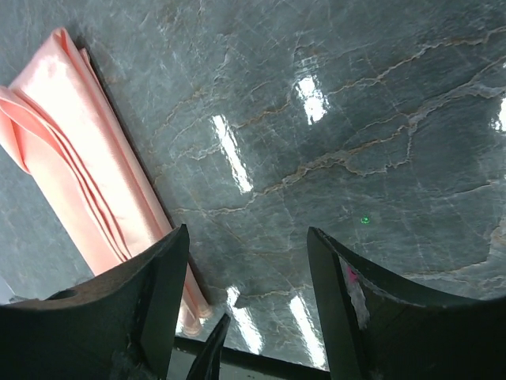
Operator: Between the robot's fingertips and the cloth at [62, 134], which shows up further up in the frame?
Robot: the cloth at [62, 134]
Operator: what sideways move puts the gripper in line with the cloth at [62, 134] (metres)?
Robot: 0.149 metres to the left
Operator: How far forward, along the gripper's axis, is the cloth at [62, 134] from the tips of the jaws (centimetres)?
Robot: 11.4 centimetres
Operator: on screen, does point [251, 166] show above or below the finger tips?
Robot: above
